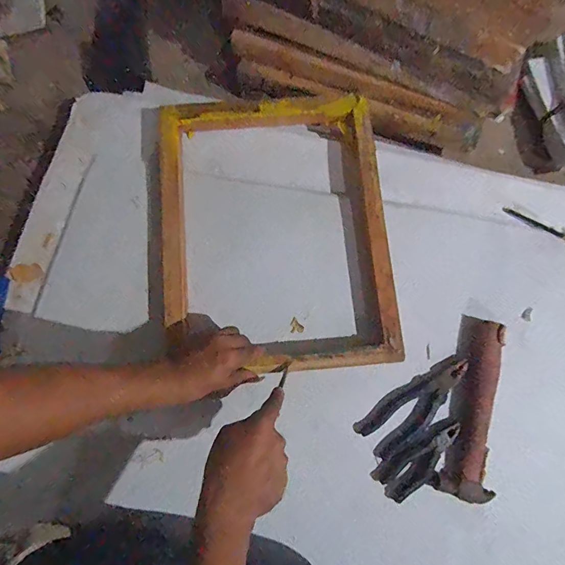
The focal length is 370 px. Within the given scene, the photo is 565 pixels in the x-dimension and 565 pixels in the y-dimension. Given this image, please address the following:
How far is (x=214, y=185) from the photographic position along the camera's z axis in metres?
0.63

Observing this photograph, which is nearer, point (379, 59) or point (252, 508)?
point (252, 508)

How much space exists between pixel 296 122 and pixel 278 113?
0.112ft

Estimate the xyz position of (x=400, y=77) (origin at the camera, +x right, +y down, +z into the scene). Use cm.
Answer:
(19.0, -33.0, 59.6)

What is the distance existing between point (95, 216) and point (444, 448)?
65.7 centimetres

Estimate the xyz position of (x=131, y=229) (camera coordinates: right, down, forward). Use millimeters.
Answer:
(-251, -88, 615)

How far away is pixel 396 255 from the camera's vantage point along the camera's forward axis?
632mm

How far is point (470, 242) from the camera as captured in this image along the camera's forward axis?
63.1 centimetres

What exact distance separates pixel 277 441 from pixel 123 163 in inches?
19.74

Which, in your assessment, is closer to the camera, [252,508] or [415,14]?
[252,508]

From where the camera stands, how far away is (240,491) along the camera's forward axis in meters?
0.39

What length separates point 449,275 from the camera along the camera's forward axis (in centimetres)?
61.8

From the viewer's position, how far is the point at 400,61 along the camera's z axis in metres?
0.58

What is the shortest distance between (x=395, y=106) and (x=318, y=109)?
13.2 cm

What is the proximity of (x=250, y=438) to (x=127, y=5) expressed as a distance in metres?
0.55

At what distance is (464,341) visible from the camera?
0.57 metres

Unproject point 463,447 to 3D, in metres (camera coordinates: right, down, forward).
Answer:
(0.262, 0.239, 0.538)

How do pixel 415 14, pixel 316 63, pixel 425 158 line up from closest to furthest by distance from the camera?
1. pixel 415 14
2. pixel 316 63
3. pixel 425 158

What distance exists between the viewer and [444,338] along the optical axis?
593 mm

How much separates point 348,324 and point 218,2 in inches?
19.79

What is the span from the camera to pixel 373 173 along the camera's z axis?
605 mm

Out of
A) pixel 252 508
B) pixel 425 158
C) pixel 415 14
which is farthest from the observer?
pixel 425 158

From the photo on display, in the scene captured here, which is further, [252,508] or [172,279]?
[172,279]
